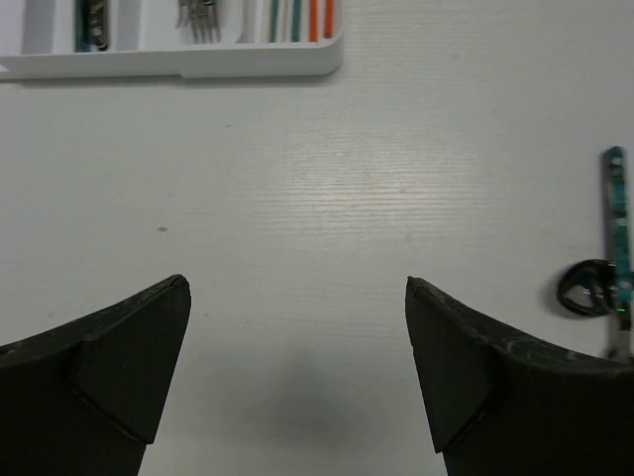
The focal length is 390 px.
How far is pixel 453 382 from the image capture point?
0.322 feet

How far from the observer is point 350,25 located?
12.62 inches

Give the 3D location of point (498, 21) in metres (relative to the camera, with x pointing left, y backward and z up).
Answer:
(-0.152, -0.310, 0.177)

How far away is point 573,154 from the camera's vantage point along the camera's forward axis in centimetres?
29.8

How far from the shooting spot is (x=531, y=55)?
30.6 centimetres

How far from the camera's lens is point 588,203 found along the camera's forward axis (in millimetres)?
294

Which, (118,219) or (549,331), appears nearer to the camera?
(549,331)

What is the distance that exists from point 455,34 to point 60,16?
341 millimetres

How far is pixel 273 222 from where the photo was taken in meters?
0.315

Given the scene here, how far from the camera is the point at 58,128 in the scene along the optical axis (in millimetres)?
337

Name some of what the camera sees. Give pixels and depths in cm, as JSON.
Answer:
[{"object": "teal handle", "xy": [616, 219], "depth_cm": 28.3}, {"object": "white cutlery tray", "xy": [199, 64], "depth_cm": 30.7}]

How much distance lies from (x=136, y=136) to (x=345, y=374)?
0.263m

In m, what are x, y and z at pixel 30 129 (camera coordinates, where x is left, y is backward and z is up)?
(0.247, -0.339, 0.099)

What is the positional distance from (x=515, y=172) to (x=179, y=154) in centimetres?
27.1

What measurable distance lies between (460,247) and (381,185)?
77 mm

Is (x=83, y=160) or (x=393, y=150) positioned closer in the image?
(x=393, y=150)

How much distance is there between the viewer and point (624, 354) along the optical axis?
0.283 meters
